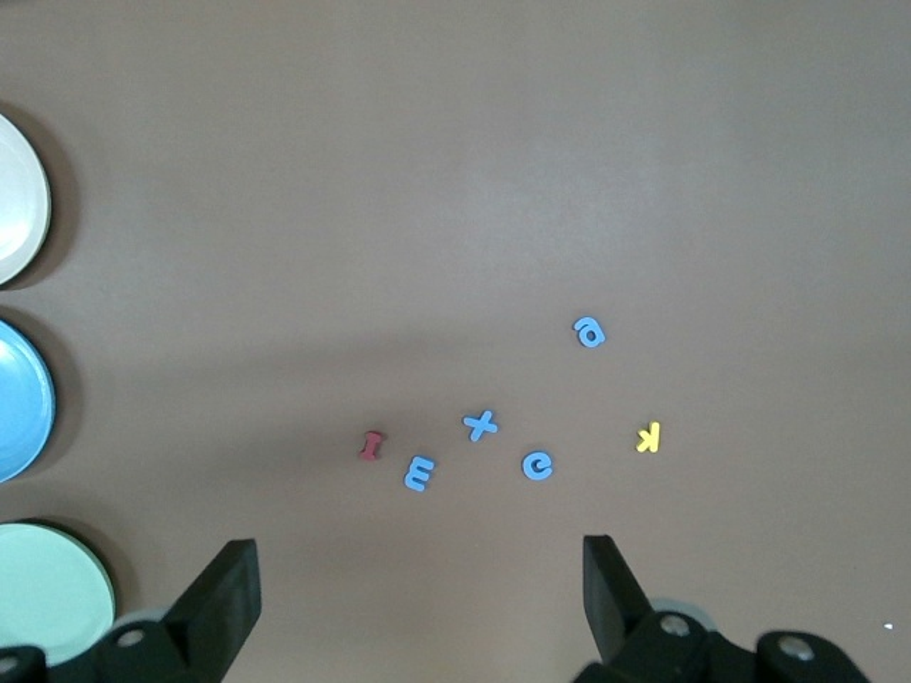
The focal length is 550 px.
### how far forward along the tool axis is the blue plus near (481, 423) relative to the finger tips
0.430 meters

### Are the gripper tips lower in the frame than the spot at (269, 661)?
no

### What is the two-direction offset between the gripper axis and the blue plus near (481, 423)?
right by 0.040 meters, then down by 0.077 meters

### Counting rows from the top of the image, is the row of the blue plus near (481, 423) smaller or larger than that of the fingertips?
smaller

